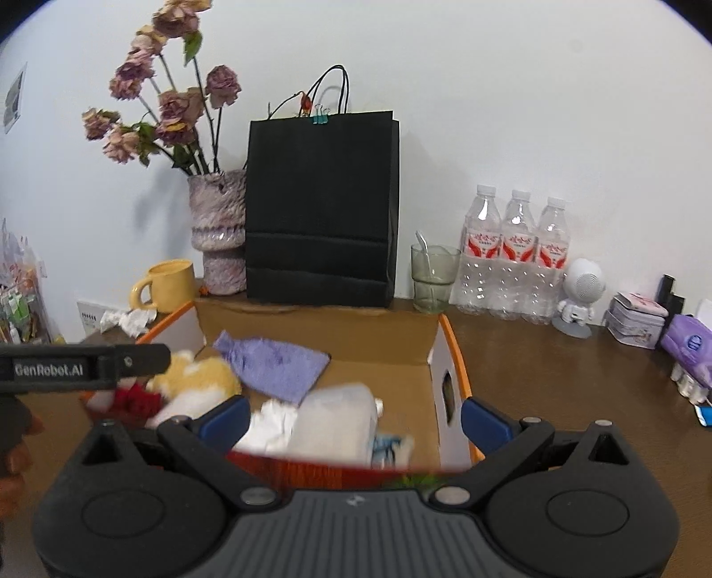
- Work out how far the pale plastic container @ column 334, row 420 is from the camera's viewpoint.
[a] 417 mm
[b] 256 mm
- b
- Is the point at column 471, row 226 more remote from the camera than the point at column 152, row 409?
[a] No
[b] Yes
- b
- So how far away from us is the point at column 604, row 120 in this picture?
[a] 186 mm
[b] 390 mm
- b
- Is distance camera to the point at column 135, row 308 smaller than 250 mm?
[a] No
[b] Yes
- a
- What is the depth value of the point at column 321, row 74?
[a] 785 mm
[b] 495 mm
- b
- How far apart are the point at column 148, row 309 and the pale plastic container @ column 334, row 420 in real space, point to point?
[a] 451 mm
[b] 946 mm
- a
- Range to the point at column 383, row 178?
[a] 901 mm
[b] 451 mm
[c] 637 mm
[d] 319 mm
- b
